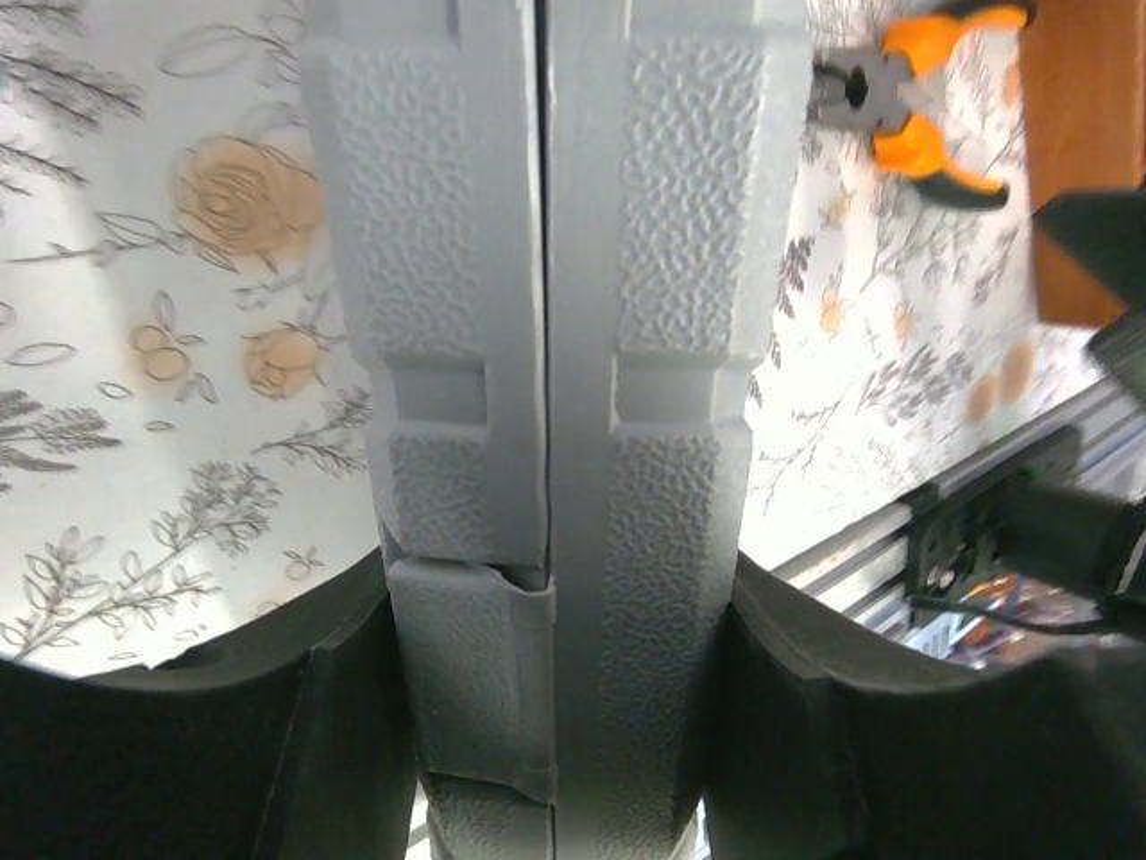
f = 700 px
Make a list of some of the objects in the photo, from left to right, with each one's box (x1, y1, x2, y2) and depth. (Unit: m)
orange and black pliers: [808, 0, 1035, 210]; 0.256 m
brown wooden box: [1021, 0, 1146, 326]; 0.319 m

